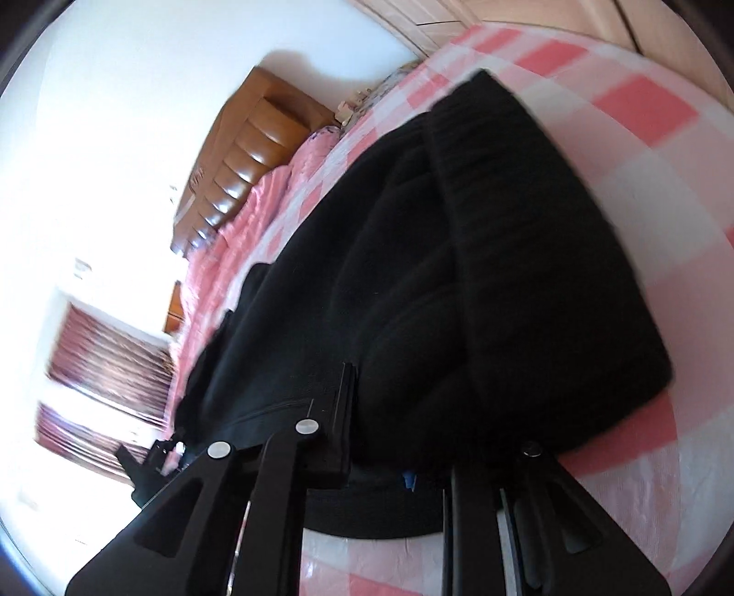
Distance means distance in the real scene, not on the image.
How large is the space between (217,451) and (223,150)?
1.924 meters

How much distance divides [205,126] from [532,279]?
6.817 ft

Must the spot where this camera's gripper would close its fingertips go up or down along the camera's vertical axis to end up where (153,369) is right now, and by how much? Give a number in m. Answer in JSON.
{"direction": "down", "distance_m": 0.900}

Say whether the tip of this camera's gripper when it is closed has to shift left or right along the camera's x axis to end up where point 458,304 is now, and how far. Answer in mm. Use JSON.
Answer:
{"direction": "right", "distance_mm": 30}

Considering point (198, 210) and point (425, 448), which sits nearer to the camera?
point (425, 448)

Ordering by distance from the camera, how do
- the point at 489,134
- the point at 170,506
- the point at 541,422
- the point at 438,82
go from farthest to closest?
the point at 438,82 → the point at 489,134 → the point at 541,422 → the point at 170,506

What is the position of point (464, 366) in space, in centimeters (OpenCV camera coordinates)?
(3.1, 1.9, 8.4)

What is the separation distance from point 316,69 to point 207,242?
1395 mm

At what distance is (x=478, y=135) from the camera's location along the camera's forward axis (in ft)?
0.386

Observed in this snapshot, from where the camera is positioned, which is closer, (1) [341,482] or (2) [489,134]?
(1) [341,482]

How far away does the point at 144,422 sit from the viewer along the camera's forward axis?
2.769 metres

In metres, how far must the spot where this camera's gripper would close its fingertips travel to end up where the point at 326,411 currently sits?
0.042

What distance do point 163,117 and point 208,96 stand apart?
1.310 feet

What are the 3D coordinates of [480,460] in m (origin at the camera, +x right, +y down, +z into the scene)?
(0.031, 0.042, 0.064)

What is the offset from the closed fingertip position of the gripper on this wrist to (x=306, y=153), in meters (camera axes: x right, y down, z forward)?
(-0.300, -0.786, 1.101)

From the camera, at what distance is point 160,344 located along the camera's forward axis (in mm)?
3500

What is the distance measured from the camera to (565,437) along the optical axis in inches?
2.69

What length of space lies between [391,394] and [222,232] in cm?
185.4

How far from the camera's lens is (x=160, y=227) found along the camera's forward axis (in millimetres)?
2017

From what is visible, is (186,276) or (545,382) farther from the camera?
(186,276)

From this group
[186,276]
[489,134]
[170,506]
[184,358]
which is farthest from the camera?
[186,276]

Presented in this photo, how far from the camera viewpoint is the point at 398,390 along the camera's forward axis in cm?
8.9

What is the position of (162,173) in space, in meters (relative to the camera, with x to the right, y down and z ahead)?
(-1.589, -1.027, 1.598)

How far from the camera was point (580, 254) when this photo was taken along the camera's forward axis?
0.249 feet

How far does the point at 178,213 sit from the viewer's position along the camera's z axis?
6.050 ft

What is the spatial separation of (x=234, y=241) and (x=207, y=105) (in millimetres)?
975

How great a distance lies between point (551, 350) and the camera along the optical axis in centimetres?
7.1
